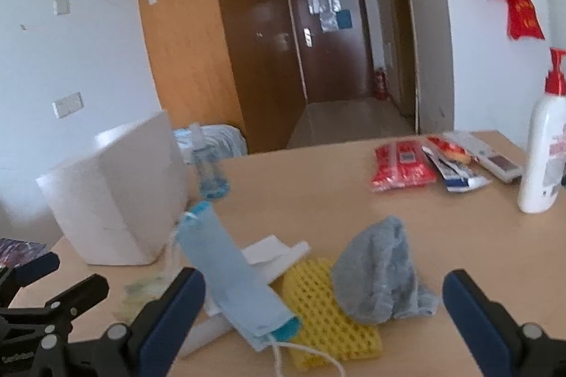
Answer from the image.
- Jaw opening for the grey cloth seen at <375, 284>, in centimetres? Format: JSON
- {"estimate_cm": 6.5}
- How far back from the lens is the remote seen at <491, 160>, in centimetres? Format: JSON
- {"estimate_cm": 37.4}
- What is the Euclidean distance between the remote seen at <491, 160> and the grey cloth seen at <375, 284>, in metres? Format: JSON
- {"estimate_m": 0.300}
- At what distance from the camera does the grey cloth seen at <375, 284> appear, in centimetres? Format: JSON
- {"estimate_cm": 19.8}
